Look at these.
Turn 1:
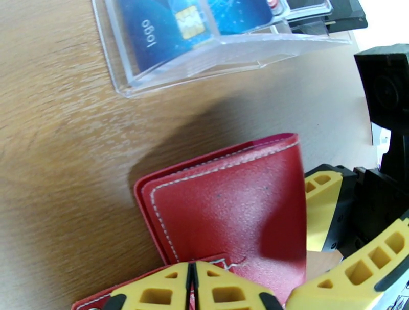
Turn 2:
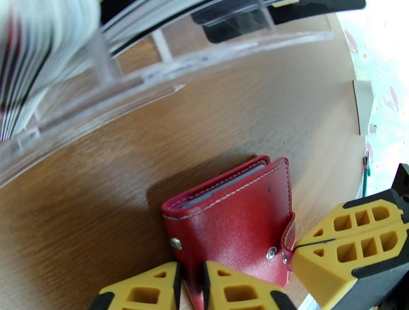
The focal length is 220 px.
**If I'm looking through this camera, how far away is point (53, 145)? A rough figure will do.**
61 millimeters.

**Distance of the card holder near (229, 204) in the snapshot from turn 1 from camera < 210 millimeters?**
Yes.

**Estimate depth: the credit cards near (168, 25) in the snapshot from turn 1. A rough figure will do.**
62 millimeters.

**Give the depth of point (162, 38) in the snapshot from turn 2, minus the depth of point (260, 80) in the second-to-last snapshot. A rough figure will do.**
-44 millimeters.

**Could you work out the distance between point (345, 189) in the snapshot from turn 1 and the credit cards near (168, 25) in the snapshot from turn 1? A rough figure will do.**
134 millimeters.

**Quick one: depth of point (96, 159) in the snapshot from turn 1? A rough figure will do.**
77 millimeters.

